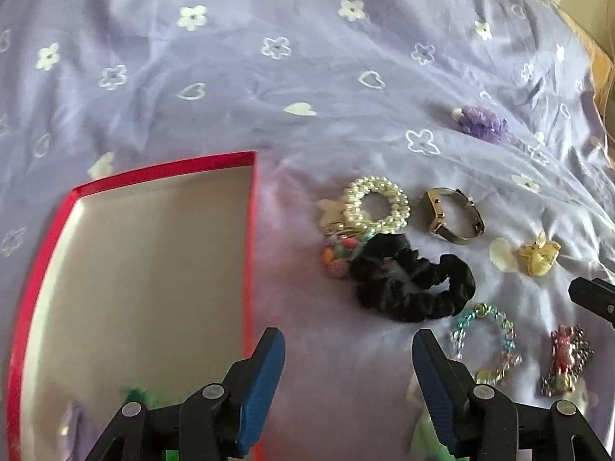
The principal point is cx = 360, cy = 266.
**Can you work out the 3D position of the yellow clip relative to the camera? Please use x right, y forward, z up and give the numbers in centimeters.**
17.6, 23.0, 0.6

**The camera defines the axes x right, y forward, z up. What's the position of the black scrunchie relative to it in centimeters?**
4.1, 19.2, -1.5

